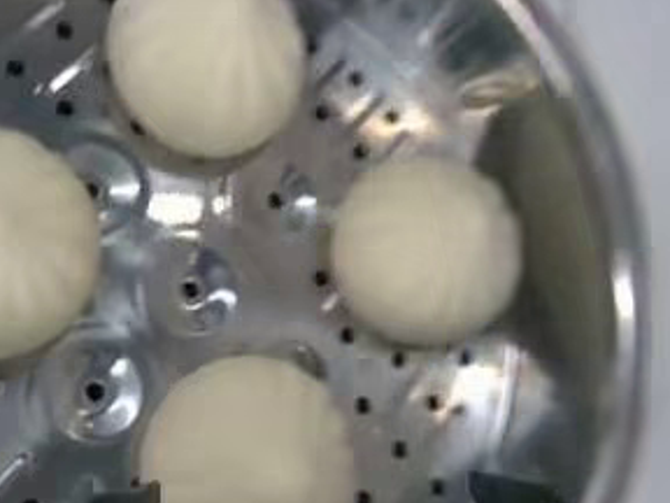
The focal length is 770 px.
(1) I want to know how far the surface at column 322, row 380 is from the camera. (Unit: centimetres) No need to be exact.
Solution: 29
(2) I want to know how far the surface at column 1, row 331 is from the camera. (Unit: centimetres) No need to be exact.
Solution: 22
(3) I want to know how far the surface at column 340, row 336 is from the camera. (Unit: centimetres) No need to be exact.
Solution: 30
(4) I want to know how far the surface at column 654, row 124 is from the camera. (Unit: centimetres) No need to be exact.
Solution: 53
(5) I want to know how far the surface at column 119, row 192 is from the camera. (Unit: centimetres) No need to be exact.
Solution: 28
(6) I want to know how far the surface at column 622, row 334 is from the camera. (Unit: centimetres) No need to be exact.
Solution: 27
